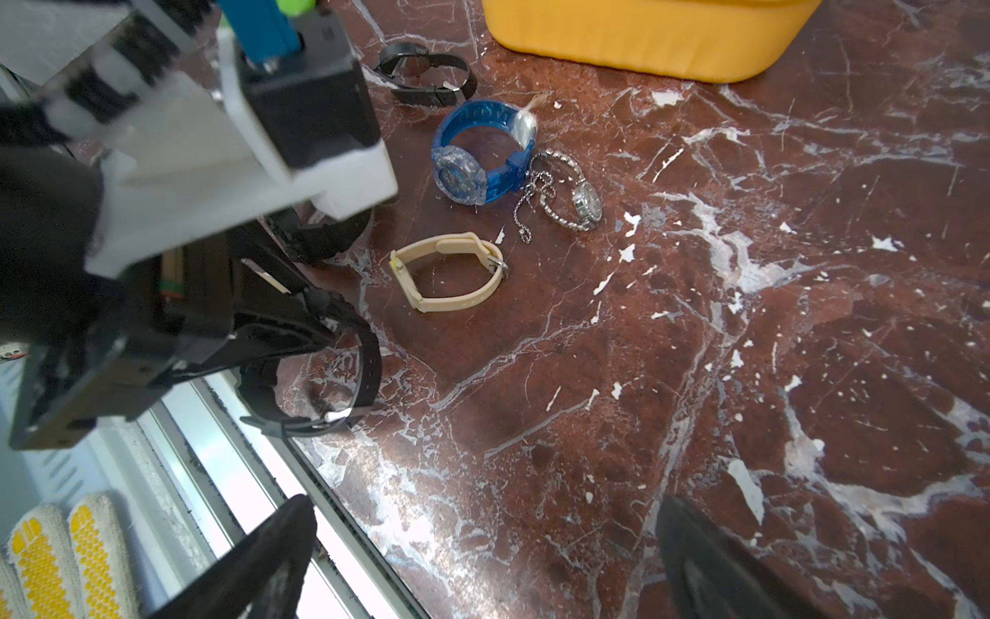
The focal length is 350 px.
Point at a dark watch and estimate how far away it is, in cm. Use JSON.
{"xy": [403, 59], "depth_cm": 27.4}
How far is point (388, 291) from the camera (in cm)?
24.0
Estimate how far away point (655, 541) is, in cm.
17.5
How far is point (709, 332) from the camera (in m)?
0.20
